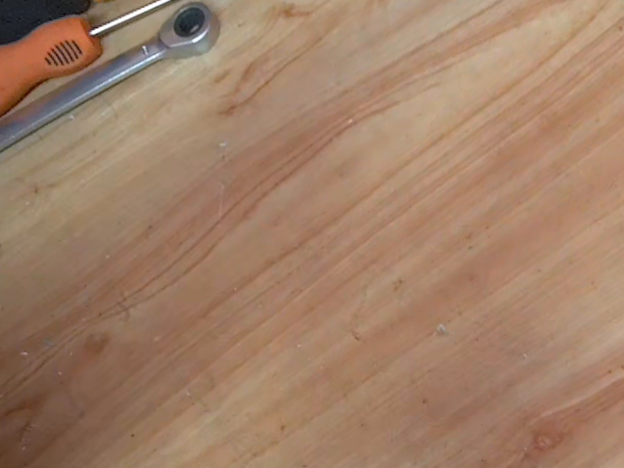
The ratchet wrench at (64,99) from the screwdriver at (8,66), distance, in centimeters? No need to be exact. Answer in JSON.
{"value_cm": 2}
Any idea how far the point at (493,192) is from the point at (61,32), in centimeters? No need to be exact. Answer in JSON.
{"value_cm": 19}
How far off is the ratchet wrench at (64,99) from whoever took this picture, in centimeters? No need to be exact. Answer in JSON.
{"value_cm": 28}
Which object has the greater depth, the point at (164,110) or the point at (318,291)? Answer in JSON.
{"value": "point at (164,110)"}
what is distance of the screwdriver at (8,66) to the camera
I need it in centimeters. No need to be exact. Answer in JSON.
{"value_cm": 27}
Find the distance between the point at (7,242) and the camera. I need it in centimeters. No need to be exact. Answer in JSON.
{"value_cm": 26}
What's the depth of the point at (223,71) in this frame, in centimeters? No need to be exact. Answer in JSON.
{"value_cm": 26}
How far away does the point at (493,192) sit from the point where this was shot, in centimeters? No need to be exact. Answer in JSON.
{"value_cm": 20}
